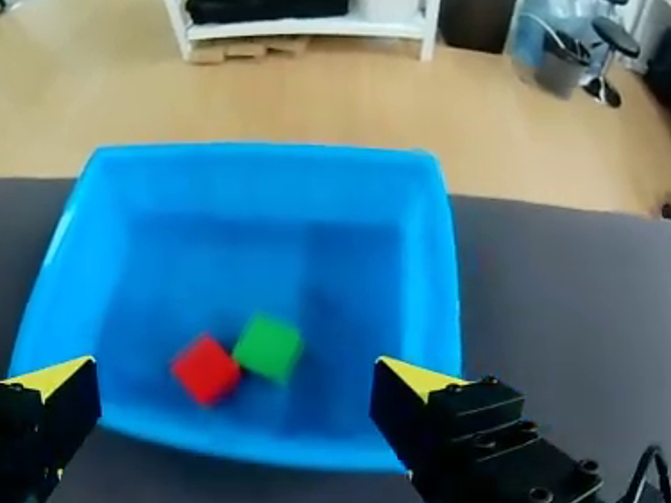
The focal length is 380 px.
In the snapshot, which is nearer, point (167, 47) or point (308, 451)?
point (308, 451)

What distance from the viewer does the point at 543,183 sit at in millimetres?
1251

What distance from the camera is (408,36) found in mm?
1458

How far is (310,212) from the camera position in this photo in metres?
0.260

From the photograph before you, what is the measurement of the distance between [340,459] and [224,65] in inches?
66.64

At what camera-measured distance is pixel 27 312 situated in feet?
0.520

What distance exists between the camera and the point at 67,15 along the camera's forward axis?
186.5 cm

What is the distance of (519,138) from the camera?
4.414 ft

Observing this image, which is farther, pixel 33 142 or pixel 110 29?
pixel 110 29

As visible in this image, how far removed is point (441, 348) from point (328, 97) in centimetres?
137.7

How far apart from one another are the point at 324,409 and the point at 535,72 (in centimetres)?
191.8

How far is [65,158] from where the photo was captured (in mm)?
1233

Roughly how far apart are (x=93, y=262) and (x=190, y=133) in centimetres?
122.6

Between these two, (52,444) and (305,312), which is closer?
(52,444)

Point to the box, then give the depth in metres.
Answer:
[253,151], 0.212 metres

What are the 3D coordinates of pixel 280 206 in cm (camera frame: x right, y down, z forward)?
(-3.7, -3.0, 25.4)

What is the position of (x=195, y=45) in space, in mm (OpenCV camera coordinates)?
(-618, -982, 1515)

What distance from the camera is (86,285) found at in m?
0.208
